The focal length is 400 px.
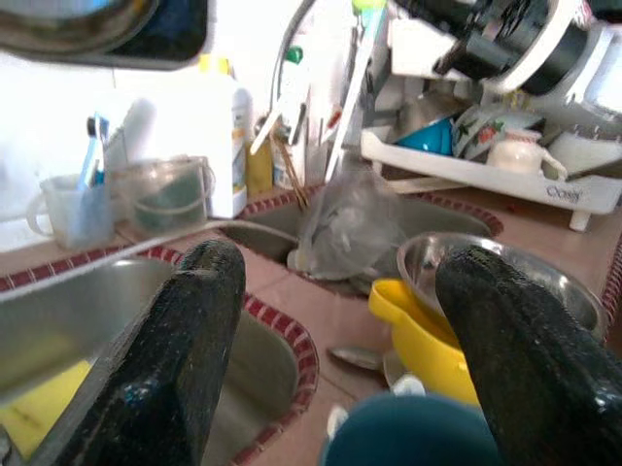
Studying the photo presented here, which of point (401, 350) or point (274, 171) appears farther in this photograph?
point (274, 171)

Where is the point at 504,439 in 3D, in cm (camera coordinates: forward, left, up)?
(7.2, -3.6, -3.9)

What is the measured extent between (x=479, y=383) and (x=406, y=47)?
75.6cm

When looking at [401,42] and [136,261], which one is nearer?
[136,261]

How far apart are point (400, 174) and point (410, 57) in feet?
0.751

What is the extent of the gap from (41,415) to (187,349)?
0.469m

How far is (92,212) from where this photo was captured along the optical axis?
1.499 feet

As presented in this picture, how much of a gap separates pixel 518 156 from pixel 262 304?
529mm

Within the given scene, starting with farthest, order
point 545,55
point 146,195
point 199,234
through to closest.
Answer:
1. point 199,234
2. point 146,195
3. point 545,55

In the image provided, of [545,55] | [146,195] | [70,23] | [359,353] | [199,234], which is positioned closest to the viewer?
[545,55]

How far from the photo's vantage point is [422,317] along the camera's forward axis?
0.266 meters

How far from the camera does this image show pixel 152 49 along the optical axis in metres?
0.480

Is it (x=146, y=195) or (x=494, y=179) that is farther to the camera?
(x=494, y=179)

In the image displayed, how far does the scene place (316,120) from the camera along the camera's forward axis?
27.23 inches

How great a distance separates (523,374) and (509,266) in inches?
1.05

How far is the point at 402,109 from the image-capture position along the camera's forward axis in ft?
2.840

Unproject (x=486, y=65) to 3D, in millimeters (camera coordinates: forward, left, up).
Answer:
(244, -109, 104)

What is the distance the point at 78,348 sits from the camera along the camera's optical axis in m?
0.459

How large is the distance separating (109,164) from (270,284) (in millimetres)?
277

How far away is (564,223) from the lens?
661 millimetres

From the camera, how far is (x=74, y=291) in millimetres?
435

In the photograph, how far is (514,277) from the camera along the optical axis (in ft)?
0.259

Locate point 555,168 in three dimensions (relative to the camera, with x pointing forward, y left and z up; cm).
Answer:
(66.2, -41.4, 10.5)
